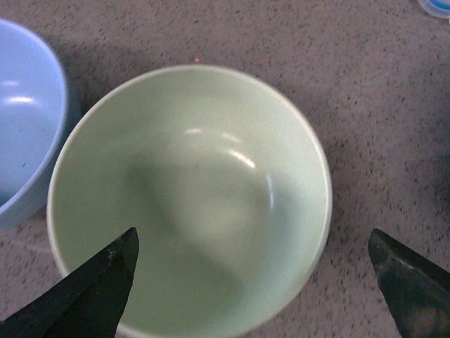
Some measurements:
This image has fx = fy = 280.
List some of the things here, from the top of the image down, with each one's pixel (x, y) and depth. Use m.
light blue bowl: [39, 109], 0.207 m
light green bowl: [224, 185], 0.187 m

